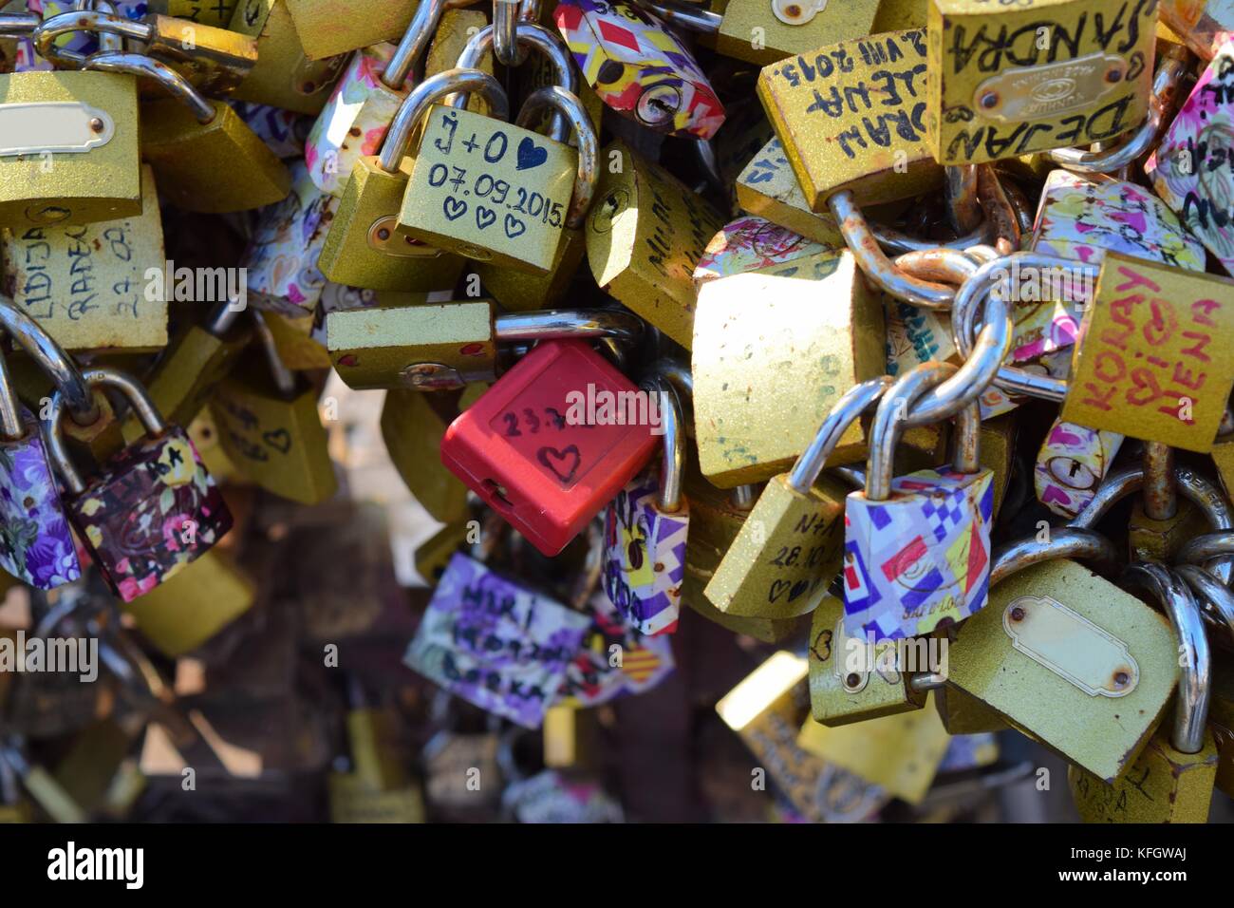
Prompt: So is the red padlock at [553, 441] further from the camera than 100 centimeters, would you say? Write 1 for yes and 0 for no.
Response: 0

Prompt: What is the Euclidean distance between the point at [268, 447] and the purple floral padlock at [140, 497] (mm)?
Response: About 90 millimeters.

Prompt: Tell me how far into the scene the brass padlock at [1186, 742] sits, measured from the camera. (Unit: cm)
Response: Looks like 49.5 centimeters.

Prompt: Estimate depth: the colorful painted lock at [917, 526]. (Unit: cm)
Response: Maybe 46.8 centimeters.

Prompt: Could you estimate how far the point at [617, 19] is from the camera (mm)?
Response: 512 millimeters from the camera.

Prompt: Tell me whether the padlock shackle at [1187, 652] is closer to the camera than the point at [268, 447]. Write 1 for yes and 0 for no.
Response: 1

